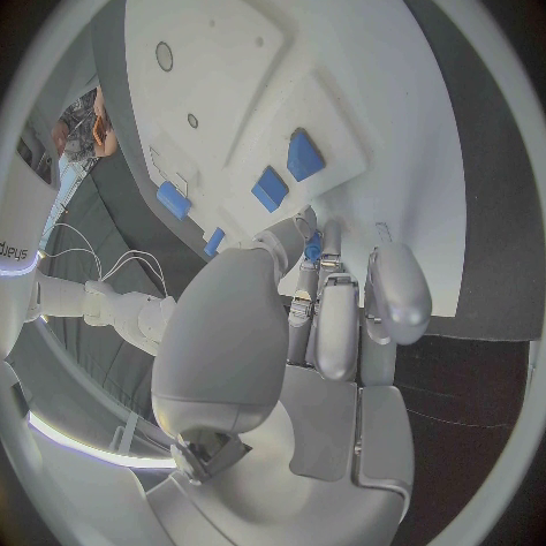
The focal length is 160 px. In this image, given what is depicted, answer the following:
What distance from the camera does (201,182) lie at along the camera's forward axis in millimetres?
183

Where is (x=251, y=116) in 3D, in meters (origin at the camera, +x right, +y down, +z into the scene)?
(-0.015, -0.085, 0.086)

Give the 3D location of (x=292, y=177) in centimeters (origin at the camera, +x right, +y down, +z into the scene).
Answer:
(1.3, -5.4, 10.3)

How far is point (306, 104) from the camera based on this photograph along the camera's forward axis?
61 mm

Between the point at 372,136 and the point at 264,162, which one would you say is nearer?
the point at 372,136

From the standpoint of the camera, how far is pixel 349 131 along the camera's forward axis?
0.062 m

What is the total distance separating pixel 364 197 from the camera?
9.0 centimetres

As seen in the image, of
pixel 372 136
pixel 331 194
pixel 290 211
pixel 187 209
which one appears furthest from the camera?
pixel 187 209

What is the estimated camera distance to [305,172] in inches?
2.96

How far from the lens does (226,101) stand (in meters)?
0.077

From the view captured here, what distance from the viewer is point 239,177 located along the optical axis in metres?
0.137

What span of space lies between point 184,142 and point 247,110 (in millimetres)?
101

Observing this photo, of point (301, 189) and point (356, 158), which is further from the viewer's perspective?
point (301, 189)

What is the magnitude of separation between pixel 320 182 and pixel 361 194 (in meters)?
0.029

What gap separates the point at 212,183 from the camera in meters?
0.171

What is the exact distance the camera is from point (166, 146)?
140 millimetres

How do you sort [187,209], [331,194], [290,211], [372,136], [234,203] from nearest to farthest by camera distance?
[372,136]
[331,194]
[290,211]
[234,203]
[187,209]

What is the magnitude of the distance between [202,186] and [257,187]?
0.129 meters

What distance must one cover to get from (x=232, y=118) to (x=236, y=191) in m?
0.074

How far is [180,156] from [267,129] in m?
0.133

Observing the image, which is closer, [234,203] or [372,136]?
[372,136]

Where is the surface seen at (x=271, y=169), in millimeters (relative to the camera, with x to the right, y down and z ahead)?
(-1, -60, 104)

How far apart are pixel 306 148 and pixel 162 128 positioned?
177 mm
